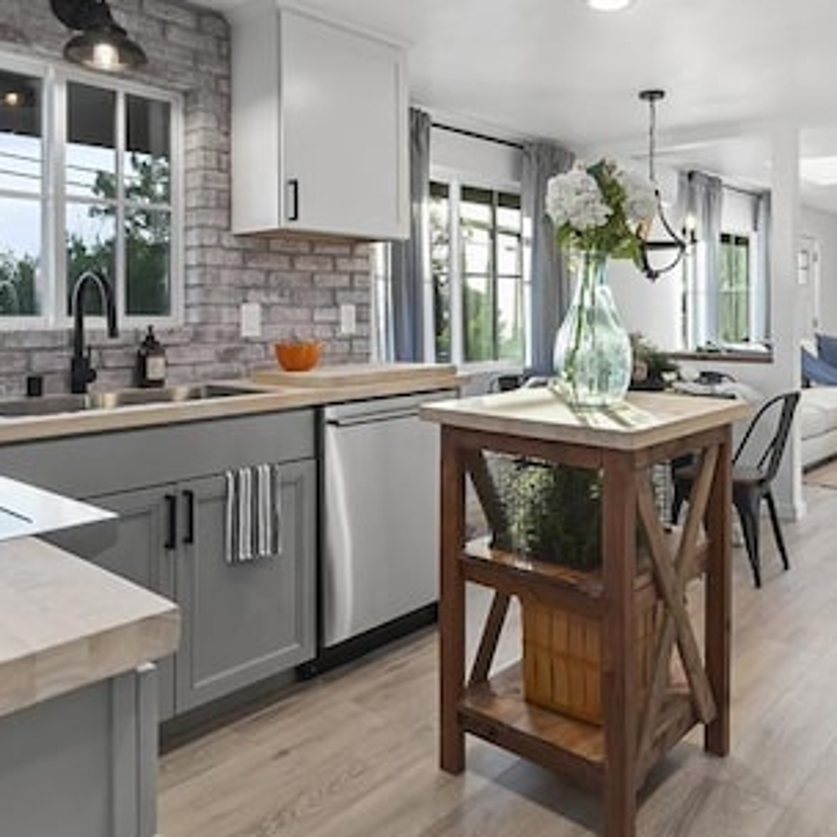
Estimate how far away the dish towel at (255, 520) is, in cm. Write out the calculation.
Opposite edges: (251, 466), (252, 562)
Actual span: about 28.2 cm
Apparent span = sqrt((252 - 251)^2 + (562 - 466)^2) = 96 px
Focal length: about 830 px
Depth = focal length * actual span / apparent span = 830 * 28.2 / 96 = 243.8 cm
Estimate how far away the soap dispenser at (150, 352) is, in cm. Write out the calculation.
Opposite edges: (151, 325), (151, 387)
Actual span: about 20.6 cm
Apparent span = 387 - 325 = 62 px
Depth = focal length * actual span / apparent span = 830 * 20.6 / 62 = 275.8 cm
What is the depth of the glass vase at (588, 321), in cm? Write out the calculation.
Opposite edges: (602, 256), (587, 407)
Actual span: about 38.6 cm
Apparent span = sqrt((602 - 587)^2 + (407 - 256)^2) = 152 px
Depth = focal length * actual span / apparent span = 830 * 38.6 / 152 = 210.8 cm
